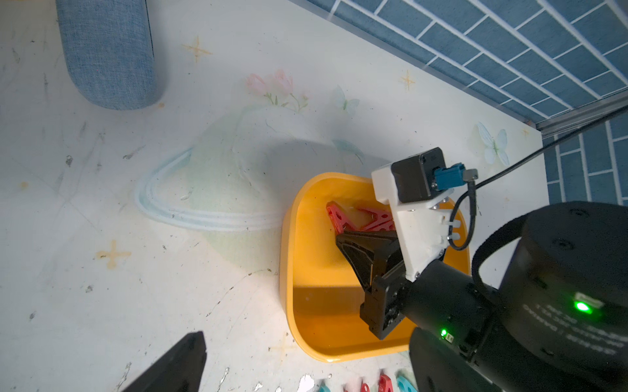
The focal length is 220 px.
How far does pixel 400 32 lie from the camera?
37.2cm

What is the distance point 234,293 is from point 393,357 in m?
0.231

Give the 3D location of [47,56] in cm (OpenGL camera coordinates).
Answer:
(-22.8, 12.6, -19.3)

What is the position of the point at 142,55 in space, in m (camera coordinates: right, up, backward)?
(-0.146, 0.128, -0.195)

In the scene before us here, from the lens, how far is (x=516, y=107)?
537mm

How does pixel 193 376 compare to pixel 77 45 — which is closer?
pixel 193 376

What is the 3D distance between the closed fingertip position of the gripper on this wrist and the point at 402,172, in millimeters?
119

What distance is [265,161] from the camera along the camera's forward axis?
26.0 centimetres

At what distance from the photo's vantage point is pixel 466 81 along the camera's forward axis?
46.9 centimetres

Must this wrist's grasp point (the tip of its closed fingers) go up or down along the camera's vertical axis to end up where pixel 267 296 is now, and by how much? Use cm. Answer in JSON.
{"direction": "down", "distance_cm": 4.0}

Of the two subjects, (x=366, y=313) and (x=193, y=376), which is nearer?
(x=193, y=376)

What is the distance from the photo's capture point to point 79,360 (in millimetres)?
178

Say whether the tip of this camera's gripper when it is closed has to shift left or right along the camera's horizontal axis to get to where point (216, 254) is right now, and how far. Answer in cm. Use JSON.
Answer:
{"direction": "left", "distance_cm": 9.4}

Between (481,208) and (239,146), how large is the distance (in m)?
0.453

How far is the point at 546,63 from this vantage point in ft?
1.375

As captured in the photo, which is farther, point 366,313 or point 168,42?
point 168,42

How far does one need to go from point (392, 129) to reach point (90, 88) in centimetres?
35.9

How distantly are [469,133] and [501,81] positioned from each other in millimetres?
146

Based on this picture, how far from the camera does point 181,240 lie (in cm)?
21.7

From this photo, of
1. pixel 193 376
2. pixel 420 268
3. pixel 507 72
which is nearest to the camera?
pixel 193 376

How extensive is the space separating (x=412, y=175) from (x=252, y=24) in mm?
271

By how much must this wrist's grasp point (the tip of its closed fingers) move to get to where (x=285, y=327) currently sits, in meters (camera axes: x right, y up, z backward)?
(-0.024, -0.073, -0.151)

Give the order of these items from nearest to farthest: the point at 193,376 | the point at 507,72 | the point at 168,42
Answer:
the point at 193,376, the point at 168,42, the point at 507,72

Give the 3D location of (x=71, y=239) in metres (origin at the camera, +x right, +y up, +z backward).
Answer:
(-0.199, -0.024, -0.185)

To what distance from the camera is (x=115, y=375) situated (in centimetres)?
18.5

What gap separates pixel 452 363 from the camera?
0.228 feet

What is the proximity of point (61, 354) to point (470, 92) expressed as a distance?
2.397 feet
